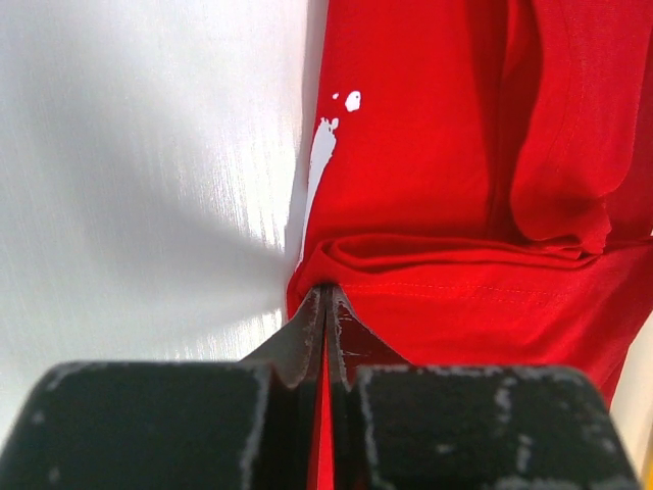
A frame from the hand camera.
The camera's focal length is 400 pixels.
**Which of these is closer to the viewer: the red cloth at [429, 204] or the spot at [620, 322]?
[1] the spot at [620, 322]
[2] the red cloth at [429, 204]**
2

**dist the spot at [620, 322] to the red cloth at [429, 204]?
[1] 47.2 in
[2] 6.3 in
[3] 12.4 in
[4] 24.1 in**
2

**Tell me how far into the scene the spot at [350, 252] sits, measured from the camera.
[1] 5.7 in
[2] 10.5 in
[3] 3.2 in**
1

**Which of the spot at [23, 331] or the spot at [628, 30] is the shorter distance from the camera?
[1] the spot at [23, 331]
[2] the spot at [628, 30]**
1

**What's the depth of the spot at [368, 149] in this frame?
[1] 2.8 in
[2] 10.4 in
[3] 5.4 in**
3

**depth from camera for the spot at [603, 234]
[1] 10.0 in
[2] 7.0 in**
2

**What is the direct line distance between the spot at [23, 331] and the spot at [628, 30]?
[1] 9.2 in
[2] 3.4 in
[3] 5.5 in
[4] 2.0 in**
1

